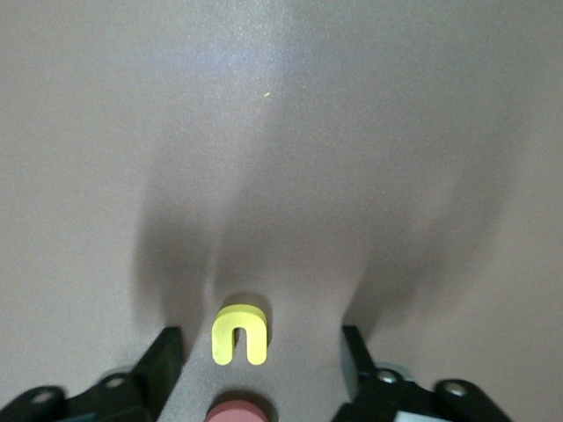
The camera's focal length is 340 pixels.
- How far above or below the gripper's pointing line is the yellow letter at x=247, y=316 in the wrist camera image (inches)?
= 0.8 up
